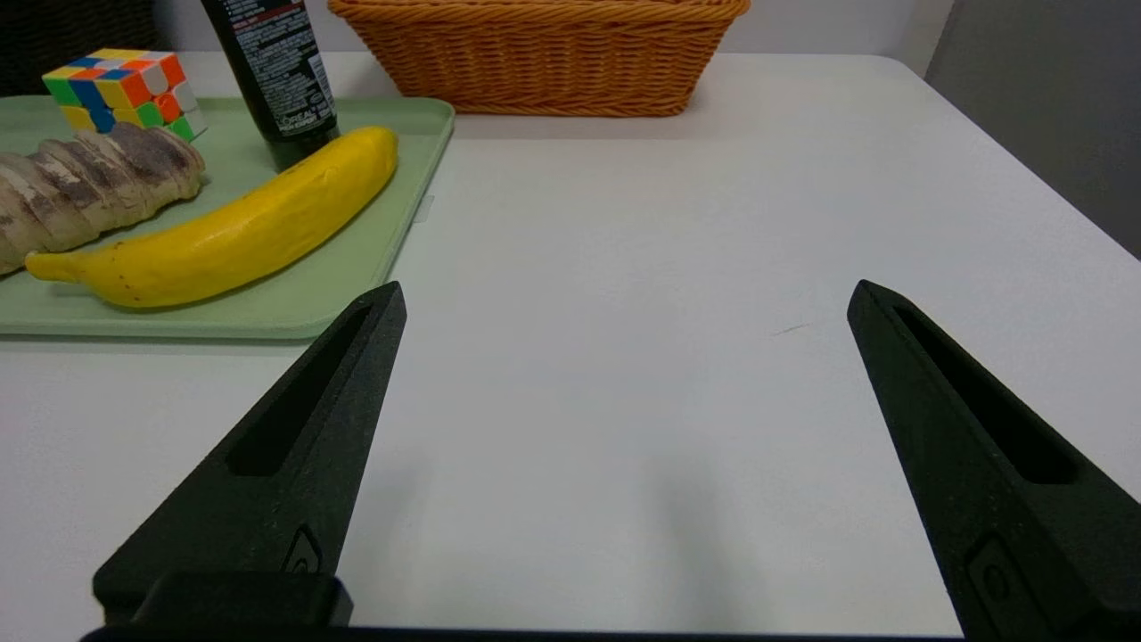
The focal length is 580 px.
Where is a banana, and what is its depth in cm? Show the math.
Position in the image: (233, 233)
Edges: (88, 289), (396, 171)
Size in pixels = √((396 − 88)² + (289 − 171)²) = 330 px
True size ≈ 16.7 cm
Depth = focal length × true size ÷ size in pixels = 580 × 16.7 ÷ 330 = 29.4 cm
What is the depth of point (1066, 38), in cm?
55.7
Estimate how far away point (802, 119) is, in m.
0.448
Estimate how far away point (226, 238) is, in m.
0.268
